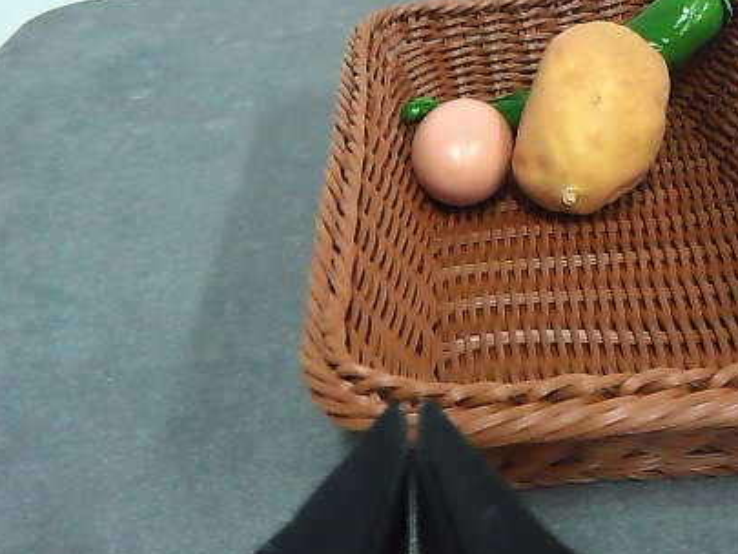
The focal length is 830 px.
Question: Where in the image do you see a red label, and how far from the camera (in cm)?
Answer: No red label in view, so I can't say.

Question: Give the pixel coordinates of a green pepper.
Answer: [676, 17]

Question: Locate a tan potato and estimate the distance from the camera (cm).
Answer: [591, 119], 30 cm

Question: Let me know the depth of the small pinkish egg-shaped fruit. Measure in cm. Roughly is fine.
Answer: approx. 33 cm

